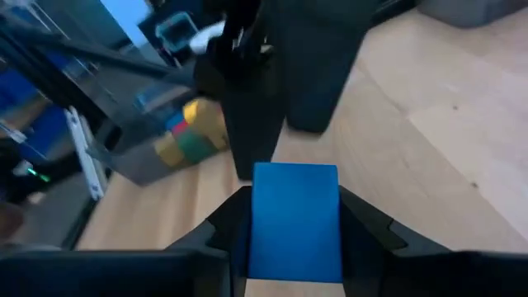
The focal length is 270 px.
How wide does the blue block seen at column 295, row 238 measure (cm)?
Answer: about 2.8 centimeters
